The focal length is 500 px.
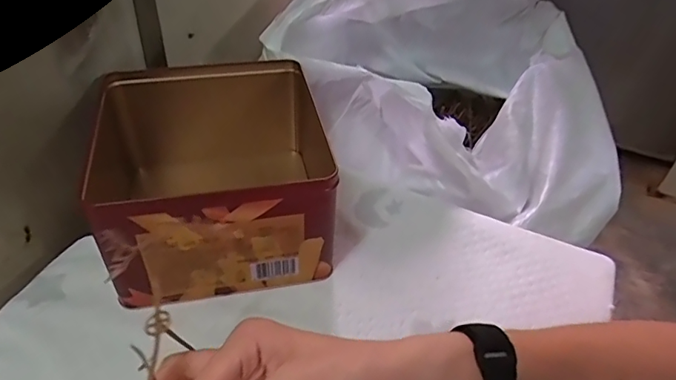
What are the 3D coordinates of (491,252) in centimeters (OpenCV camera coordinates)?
(14.5, 5.9, 47.0)

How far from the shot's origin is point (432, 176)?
564mm

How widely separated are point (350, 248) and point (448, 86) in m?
0.454

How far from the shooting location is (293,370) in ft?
0.826

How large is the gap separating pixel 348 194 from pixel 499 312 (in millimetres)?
183

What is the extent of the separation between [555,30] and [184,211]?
0.703 meters

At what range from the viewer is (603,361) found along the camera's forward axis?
0.316 m

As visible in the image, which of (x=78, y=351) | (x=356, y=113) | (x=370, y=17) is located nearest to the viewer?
(x=78, y=351)

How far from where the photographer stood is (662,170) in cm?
183.5

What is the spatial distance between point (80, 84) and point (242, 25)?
25.3 cm

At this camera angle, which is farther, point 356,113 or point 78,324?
point 356,113

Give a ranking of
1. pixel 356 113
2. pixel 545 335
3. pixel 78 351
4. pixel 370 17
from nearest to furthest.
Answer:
pixel 545 335 → pixel 78 351 → pixel 356 113 → pixel 370 17

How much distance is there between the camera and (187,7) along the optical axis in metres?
0.551

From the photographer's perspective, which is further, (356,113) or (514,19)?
(514,19)

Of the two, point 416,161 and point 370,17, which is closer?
point 416,161

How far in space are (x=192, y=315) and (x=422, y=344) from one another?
8.14 inches

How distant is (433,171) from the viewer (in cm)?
55.0

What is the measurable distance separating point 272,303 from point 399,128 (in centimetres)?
22.8

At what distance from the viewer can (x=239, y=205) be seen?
1.173 feet

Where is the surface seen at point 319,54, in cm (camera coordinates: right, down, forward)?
(-2.9, -21.8, 80.1)

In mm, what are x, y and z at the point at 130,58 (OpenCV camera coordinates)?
(-201, -128, 482)

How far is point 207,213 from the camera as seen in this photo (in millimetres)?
356

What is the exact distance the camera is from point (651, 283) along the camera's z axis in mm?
1501
